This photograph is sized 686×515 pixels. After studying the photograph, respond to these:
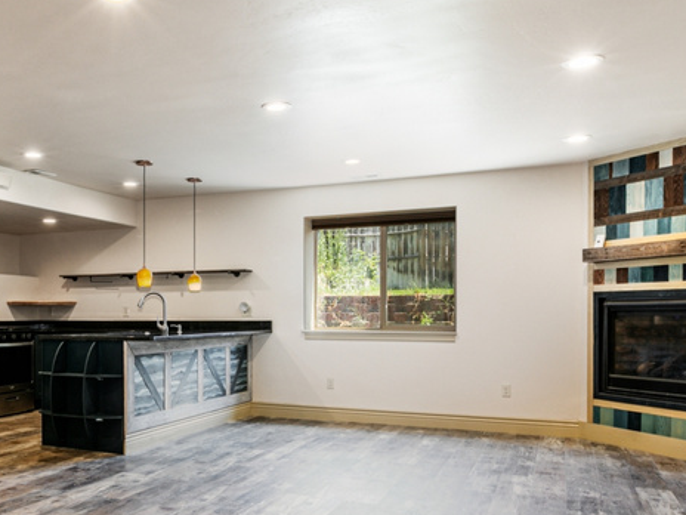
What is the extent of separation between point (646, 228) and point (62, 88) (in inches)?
184

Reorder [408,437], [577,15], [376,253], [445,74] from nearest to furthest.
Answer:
1. [577,15]
2. [445,74]
3. [408,437]
4. [376,253]

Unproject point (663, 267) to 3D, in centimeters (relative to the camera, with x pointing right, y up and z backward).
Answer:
(239, -13, -613)

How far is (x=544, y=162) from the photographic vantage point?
6777 millimetres

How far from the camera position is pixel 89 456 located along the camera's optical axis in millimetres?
4892

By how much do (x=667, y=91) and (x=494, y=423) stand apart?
3270mm

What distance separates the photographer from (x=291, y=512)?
145 inches

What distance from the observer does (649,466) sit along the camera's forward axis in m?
5.46

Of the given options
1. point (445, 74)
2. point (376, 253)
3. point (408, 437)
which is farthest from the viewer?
point (376, 253)

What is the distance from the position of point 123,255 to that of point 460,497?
522cm

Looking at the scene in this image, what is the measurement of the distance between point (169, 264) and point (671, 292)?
476 cm

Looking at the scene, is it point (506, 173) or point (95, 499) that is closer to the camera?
point (95, 499)

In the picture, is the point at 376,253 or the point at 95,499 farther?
the point at 376,253

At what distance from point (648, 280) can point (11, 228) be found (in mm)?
6513

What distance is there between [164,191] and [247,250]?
3.65ft

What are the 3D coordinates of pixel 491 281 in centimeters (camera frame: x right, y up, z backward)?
(131, -27, -697)

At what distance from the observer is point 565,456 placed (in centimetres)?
571

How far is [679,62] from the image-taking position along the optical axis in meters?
4.29

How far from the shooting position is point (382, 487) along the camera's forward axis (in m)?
4.33

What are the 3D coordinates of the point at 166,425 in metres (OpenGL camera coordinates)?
(-1.51, -1.44, -5.67)

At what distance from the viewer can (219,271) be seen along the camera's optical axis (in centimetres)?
760

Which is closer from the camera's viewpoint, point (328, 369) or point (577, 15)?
point (577, 15)

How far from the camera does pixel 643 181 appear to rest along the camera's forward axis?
6349mm
